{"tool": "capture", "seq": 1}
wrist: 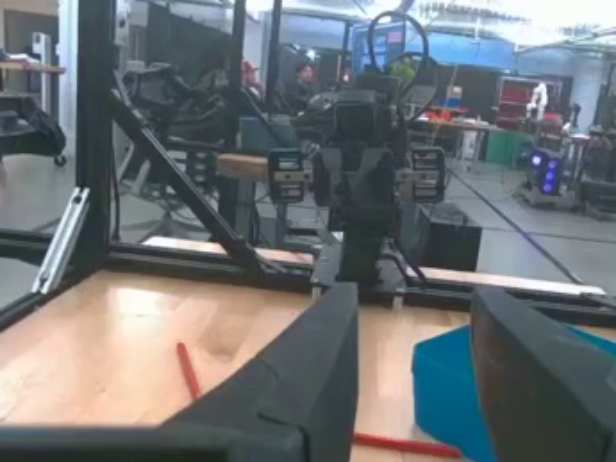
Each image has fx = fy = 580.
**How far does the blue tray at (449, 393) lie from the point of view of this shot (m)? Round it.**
0.4 meters

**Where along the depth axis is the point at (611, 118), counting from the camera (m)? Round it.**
4.8 meters

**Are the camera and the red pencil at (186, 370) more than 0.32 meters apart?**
yes

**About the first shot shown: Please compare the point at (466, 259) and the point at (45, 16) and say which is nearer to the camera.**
the point at (466, 259)

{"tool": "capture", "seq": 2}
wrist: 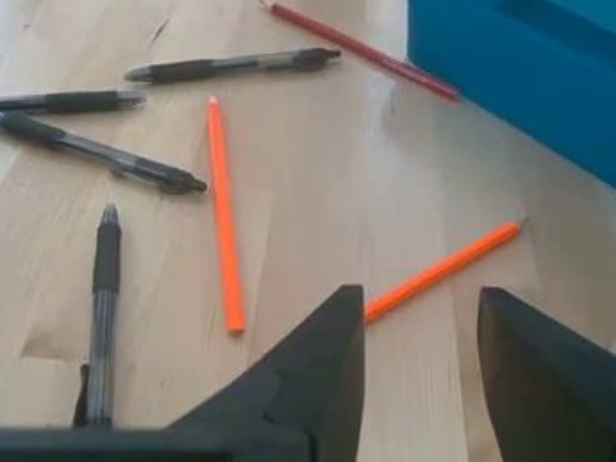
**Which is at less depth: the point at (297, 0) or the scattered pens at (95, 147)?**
the scattered pens at (95, 147)

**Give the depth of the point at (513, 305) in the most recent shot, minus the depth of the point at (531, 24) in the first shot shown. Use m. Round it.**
-4.5 meters

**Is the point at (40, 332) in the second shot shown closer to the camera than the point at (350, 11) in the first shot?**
yes

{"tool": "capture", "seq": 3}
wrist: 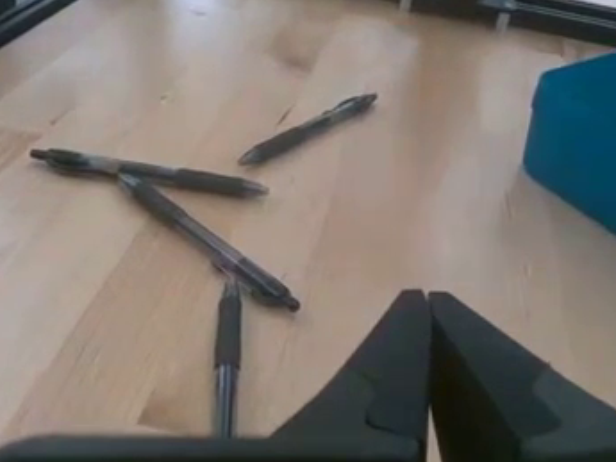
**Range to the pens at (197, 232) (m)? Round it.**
0.3 meters

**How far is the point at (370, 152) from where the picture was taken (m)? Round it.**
0.4 meters

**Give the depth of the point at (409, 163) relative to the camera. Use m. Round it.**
0.4 meters

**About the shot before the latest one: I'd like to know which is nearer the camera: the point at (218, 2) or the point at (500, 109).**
the point at (500, 109)

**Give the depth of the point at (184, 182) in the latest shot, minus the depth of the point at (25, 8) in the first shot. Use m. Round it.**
-4.1 meters

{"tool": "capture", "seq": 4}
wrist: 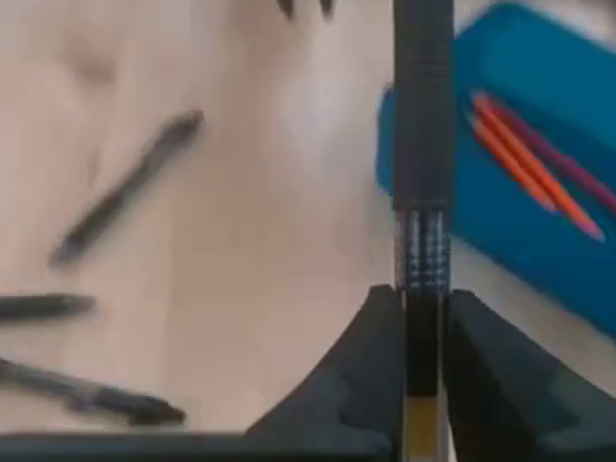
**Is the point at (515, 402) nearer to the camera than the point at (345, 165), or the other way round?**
the point at (515, 402)

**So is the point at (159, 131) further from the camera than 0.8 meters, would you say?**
no

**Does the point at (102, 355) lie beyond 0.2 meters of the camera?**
yes

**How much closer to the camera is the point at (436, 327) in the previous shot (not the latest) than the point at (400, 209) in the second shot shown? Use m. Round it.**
0.2 meters

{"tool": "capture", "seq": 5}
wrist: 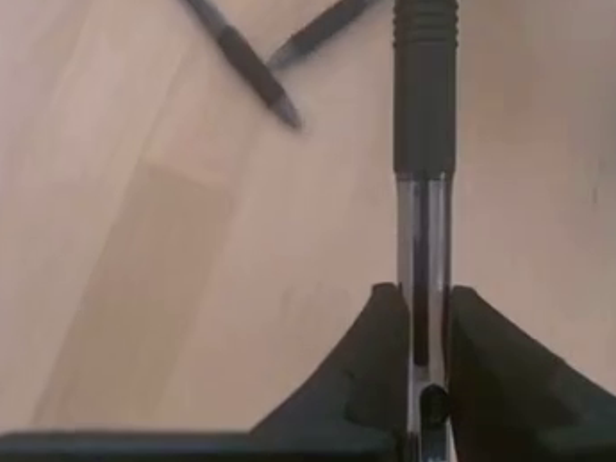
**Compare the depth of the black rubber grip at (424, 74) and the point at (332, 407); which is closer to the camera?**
the point at (332, 407)

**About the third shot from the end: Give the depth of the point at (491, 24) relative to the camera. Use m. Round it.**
0.6 meters

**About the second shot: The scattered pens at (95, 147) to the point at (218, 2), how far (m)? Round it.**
0.2 meters

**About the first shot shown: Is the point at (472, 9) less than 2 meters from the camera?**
no

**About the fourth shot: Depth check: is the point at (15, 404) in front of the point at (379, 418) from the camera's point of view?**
no

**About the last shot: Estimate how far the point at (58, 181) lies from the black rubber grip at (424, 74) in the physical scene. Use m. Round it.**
0.2 meters

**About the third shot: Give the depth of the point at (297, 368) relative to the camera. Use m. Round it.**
0.3 meters

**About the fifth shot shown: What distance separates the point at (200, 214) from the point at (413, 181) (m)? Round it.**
0.2 meters

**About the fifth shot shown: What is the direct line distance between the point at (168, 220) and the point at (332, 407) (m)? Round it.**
0.2 meters

